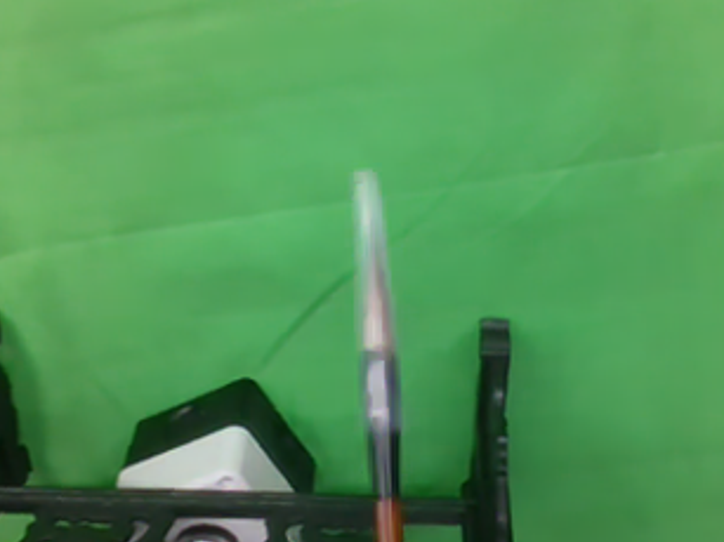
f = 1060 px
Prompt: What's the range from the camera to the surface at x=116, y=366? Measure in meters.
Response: 0.528

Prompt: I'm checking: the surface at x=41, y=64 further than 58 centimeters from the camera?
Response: Nope.

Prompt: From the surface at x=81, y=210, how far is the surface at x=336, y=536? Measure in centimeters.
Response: 18.4

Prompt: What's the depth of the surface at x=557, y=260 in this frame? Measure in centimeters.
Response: 48.8

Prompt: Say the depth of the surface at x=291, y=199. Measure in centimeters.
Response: 47.4

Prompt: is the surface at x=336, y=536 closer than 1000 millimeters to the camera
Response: Yep.

